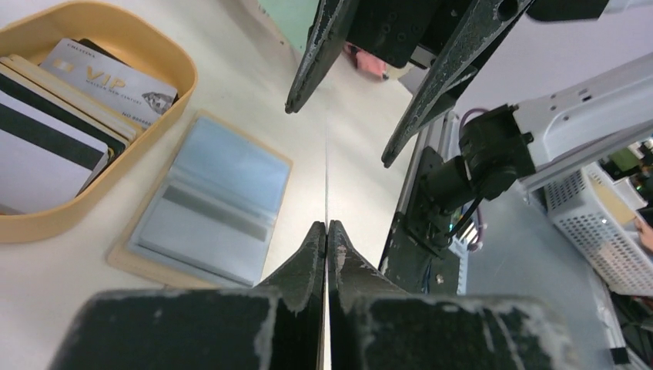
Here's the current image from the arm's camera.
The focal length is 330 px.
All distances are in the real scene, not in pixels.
1. Distance of point x=36, y=79 relative to point x=547, y=90? Roughly is fine.
0.74 m
2. Check which of point x=594, y=28 and point x=36, y=79 is farther from the camera.
point x=594, y=28
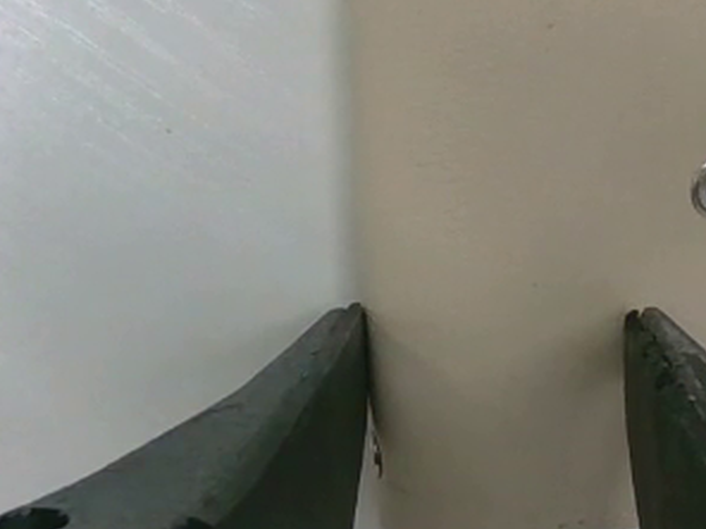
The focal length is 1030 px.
3. Distance of point x=101, y=356 relative to point x=652, y=430? Roughly is fine.
0.08 m
4. Check which of point x=497, y=527 and point x=652, y=430 is farther from the camera.
point x=497, y=527
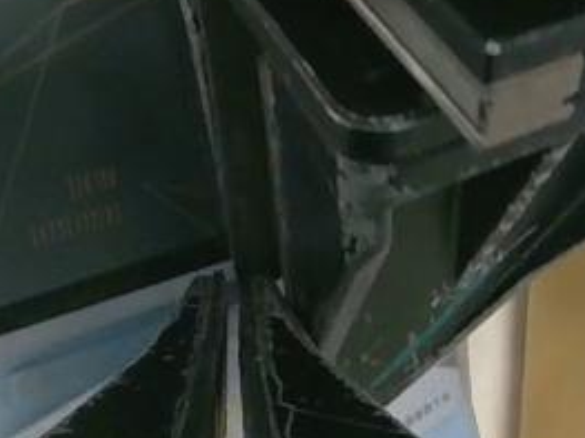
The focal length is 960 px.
5. Distance of point x=370, y=23 relative to point x=225, y=98? Roughly is fine.
0.05 m
6. Check which of point x=225, y=98 and point x=461, y=56 is farther from the camera.
point x=225, y=98
